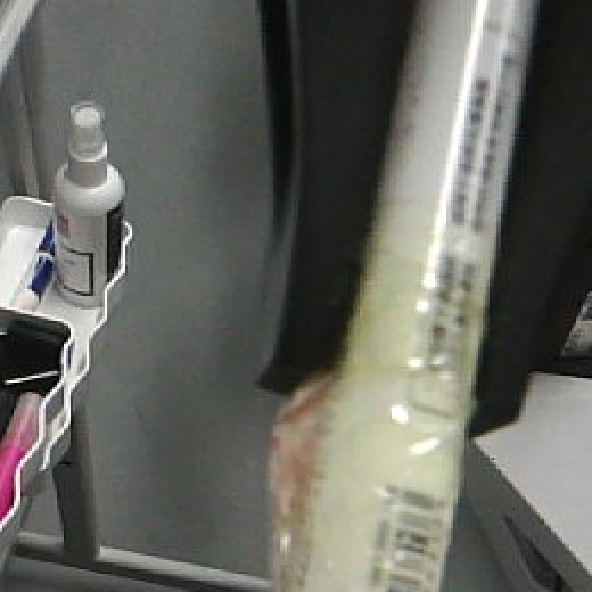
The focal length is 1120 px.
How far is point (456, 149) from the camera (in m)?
0.11
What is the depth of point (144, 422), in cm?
142.8
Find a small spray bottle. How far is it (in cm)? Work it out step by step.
Position in the image: (89, 190)
Edges: (53, 203), (121, 203)
Apparent size = 121 - 53 = 68 px
Actual size ≈ 3.9 cm
Distance = focal length * actual size / apparent size = 1120 * 3.9 / 68 = 64.2 cm
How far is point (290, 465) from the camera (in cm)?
12.3
